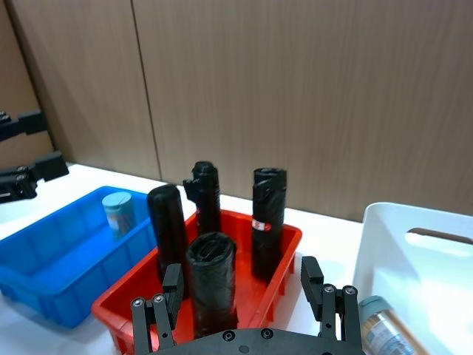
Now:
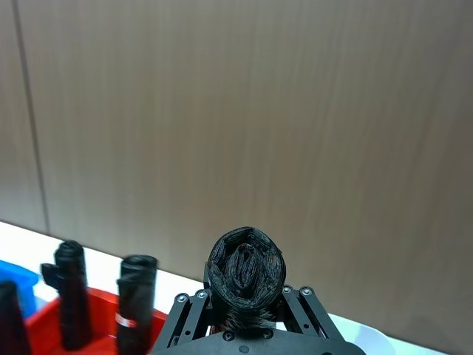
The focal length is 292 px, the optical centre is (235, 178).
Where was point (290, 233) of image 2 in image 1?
[404, 151]
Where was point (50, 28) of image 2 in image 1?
out of view
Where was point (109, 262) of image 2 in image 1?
hidden
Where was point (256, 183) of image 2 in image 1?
[367, 103]
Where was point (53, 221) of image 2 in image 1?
[165, 170]
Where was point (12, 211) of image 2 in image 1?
[130, 163]
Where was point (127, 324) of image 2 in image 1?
[263, 227]
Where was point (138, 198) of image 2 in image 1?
[243, 135]
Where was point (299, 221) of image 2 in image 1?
[416, 137]
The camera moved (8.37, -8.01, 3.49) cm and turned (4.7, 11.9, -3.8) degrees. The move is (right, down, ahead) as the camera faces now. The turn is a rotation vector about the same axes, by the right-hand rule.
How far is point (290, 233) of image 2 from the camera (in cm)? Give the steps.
Same point in image 1: (404, 151)
Lens distortion: small
Without the rotation = (404, 151) rotated by (-4.7, -11.9, 3.8) degrees = (331, 185)
Parallax in y = 185 − 233 = -48 px
Pixels from centre = 185 − 178 = 7 px
Depth = (focal length × move down − pixels from centre × move ahead) / parallax = (292 × (-8.01) − 7 × 3.49) / (-48) = (-2338.92 − 24.43) / (-48) = -2363.35 / (-48) = 49.2 cm
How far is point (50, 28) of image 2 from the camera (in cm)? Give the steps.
Same point in image 1: out of view, so can't triangulate
Depth ≈ 49.5 cm
